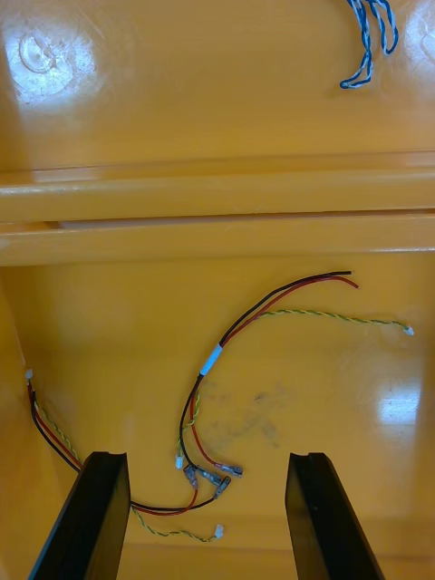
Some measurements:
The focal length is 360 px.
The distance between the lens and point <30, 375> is twenty-five centimetres.
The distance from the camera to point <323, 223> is fourteen centimetres.
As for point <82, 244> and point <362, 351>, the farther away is point <362, 351>.
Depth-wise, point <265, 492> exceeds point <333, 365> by four centimetres.
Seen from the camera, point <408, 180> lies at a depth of thirteen centimetres.
